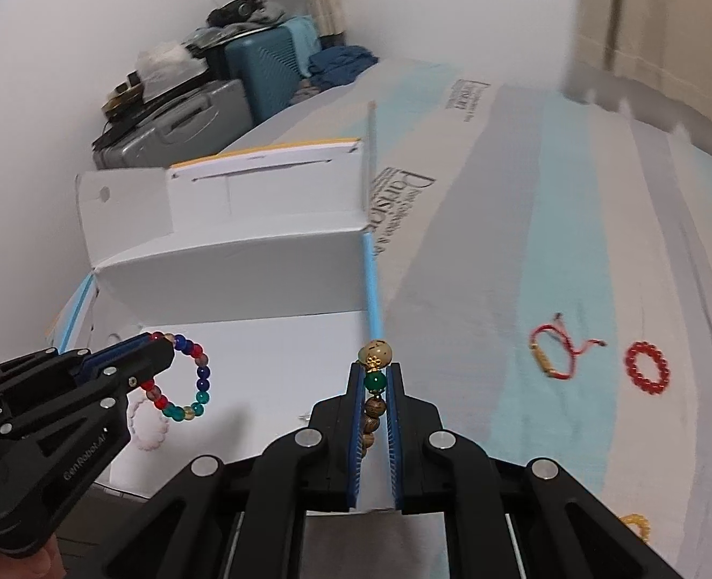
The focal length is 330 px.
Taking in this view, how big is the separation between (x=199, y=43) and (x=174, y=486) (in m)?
1.10

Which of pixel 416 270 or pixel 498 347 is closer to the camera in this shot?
pixel 498 347

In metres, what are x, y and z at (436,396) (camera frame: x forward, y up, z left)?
(0.311, -0.107, -0.080)

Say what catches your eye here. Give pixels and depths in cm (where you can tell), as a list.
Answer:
- striped bed cover (558,244): 43.5 cm
- red bead bracelet (647,365)
- multicolour bead bracelet (188,375)
- red cord bracelet (552,354)

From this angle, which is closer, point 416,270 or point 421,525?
point 421,525

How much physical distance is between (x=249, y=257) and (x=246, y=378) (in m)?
0.13

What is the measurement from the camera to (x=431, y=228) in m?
0.47

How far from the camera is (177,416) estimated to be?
177 millimetres

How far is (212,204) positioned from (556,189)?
625 mm

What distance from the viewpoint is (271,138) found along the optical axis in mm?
758

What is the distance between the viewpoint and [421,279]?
1.343 feet

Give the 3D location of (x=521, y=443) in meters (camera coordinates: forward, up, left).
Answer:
(0.267, -0.149, -0.158)

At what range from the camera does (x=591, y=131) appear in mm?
665

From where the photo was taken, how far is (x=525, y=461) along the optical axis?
0.26 meters

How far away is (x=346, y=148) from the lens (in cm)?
48.8

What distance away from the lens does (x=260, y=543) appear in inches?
1.68

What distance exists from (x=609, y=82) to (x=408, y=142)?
815 millimetres

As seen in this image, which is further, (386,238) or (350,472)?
(386,238)
